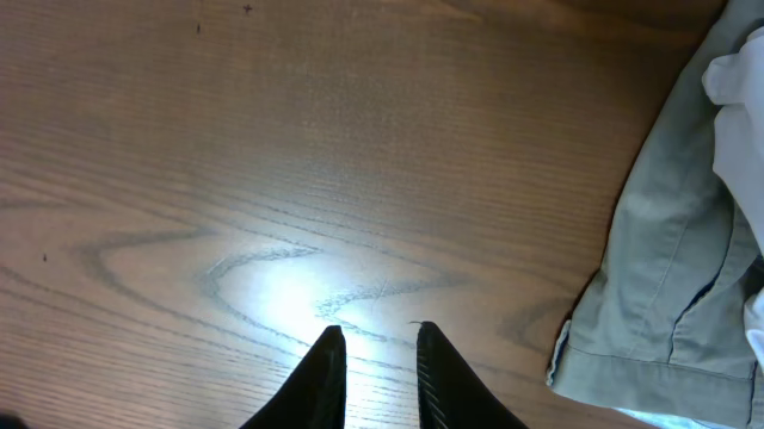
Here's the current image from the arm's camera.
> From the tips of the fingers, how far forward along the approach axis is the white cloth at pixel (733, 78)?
185 mm.
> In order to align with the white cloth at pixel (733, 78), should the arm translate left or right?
Right.
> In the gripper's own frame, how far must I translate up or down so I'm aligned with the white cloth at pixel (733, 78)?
Up 48 mm.
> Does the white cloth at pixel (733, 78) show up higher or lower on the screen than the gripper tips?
Higher.
